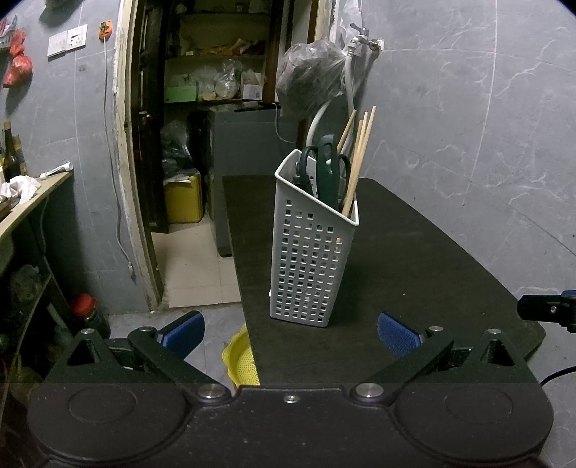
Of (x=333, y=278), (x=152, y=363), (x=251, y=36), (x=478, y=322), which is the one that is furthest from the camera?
(x=251, y=36)

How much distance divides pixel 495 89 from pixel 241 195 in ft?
2.09

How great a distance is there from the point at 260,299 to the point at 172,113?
6.561 ft

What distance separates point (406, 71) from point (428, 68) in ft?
0.30

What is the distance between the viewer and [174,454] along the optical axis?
0.120 ft

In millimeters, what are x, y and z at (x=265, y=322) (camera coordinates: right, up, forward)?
(-32, -90, 321)

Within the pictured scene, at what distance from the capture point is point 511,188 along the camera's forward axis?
385mm

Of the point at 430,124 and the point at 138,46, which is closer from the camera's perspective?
the point at 430,124

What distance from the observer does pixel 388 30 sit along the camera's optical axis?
614mm

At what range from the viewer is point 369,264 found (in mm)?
444

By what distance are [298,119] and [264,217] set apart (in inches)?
19.80

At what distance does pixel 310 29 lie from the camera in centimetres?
81.9

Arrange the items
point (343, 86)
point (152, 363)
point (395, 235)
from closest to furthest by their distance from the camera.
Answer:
point (152, 363) < point (395, 235) < point (343, 86)

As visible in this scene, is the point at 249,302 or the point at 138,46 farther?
the point at 138,46

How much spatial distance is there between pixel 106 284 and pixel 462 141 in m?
1.43

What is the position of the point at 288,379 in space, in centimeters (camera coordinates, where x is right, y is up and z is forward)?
(-0.3, -13.5, 25.6)

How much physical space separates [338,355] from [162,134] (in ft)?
6.28

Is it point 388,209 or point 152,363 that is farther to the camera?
point 388,209

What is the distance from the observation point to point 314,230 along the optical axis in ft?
0.81

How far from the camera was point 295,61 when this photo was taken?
66.0cm

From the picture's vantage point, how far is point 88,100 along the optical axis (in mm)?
640

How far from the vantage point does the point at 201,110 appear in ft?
5.73

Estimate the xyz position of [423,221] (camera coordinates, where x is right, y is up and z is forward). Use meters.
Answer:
(0.334, 0.070, 0.625)
